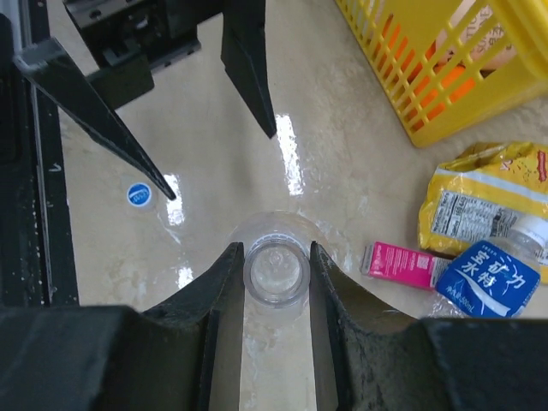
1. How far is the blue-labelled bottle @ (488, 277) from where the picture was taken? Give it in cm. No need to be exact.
31cm
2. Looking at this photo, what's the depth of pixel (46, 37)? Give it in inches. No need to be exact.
17in
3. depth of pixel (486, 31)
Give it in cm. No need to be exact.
22cm
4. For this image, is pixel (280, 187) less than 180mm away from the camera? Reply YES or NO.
NO
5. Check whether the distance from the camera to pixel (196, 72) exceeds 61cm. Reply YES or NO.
NO
